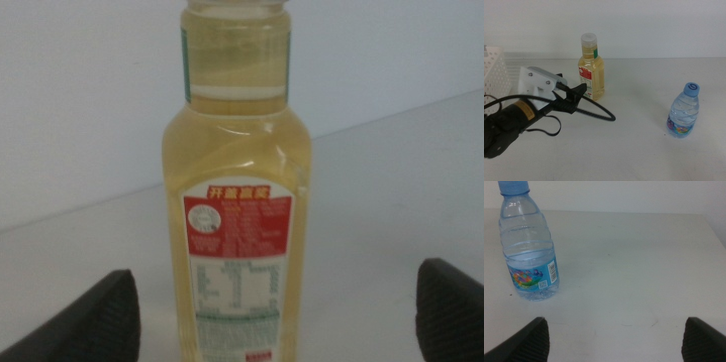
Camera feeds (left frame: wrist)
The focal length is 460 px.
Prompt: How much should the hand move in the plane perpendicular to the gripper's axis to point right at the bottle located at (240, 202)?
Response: You'd go 13 millimeters to the left and 1 millimeter up.

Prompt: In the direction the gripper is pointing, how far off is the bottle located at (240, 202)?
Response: The bottle located at (240, 202) is 61 millimeters ahead.

